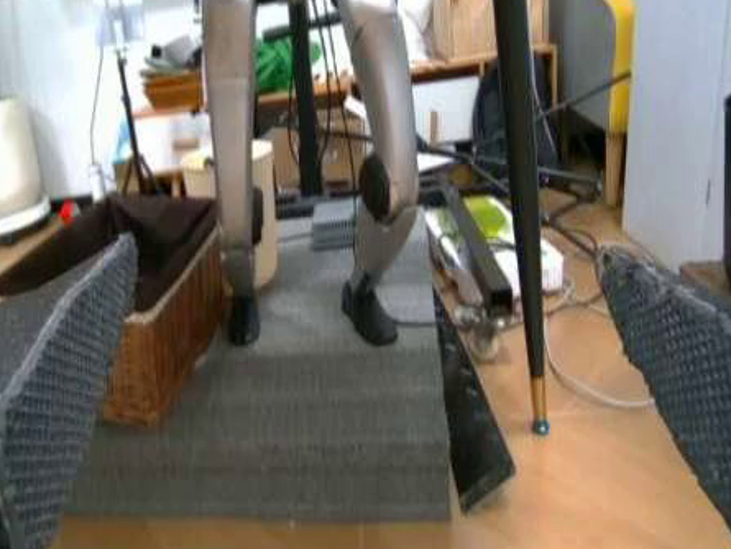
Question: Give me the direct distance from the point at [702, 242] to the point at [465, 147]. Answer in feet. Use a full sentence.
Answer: The point at [702, 242] and the point at [465, 147] are 3.2 feet apart.

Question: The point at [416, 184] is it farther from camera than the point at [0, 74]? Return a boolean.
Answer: False

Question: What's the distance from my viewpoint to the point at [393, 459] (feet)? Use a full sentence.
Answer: From the viewpoint of this photo, the point at [393, 459] is 2.9 feet away.

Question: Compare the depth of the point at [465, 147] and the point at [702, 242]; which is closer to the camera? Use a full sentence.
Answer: Between the point at [465, 147] and the point at [702, 242], the one that comes first in depth is the point at [702, 242].

